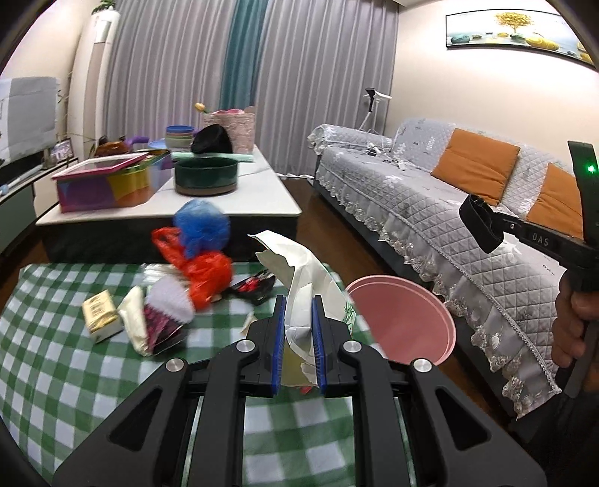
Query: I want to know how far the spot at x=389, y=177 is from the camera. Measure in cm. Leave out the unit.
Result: 94.1
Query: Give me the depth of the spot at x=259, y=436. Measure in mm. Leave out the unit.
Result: 167
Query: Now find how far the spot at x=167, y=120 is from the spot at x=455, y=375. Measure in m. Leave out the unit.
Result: 2.617
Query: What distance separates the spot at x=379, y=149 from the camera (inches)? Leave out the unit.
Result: 63.6
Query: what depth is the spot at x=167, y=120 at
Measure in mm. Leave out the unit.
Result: 1674
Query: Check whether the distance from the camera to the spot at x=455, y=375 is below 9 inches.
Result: No.
